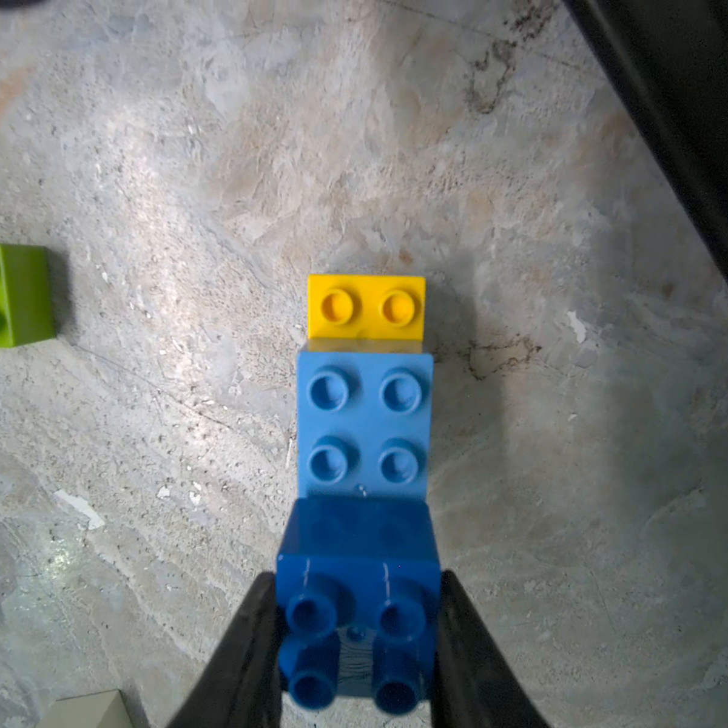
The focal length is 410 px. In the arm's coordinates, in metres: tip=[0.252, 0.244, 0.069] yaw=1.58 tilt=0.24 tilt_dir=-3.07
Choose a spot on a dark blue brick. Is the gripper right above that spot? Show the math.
Dark blue brick: at (358, 542)
Spot straight below the gripper: (352, 592)
Gap right in the picture: about 0.001 m
Gap up in the picture: about 0.020 m
Picture right, in the arm's axes = (cos(yaw), sin(yaw)) = (cos(1.58), sin(1.58)) = (-0.009, 1.000)
Picture up, in the arm's axes = (-sin(yaw), cos(yaw)) = (-1.000, -0.009)
Move = gap right * picture right + gap up * picture up = 0.001 * (-0.009, 1.000) + 0.020 * (-1.000, -0.009) = (-0.020, 0.001) m
Goal = tip + move = (0.252, 0.244) + (-0.020, 0.001) = (0.232, 0.245) m
Distance to move = sqrt((-0.020)^2 + 0.001^2) = 0.02002 m
Lined up (within 0.02 m)? 0.02002 >= 0.02, so no
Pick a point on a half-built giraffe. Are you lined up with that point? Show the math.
Half-built giraffe: at (364, 423)
Spot straight below the gripper: (352, 592)
Gap right in the picture: about 0.002 m
Gap up in the picture: about 0.036 m
Picture right, in the arm's axes = (cos(yaw), sin(yaw)) = (cos(1.58), sin(1.58)) = (-0.009, 1.000)
Picture up, in the arm's axes = (-sin(yaw), cos(yaw)) = (-1.000, -0.009)
Move = gap right * picture right + gap up * picture up = 0.002 * (-0.009, 1.000) + 0.036 * (-1.000, -0.009) = (-0.036, 0.002) m
Goal = tip + move = (0.252, 0.244) + (-0.036, 0.002) = (0.216, 0.246) m
Distance to move = sqrt((-0.036)^2 + 0.002^2) = 0.036 m
Lined up (within 0.02 m)? 0.036 >= 0.02, so no
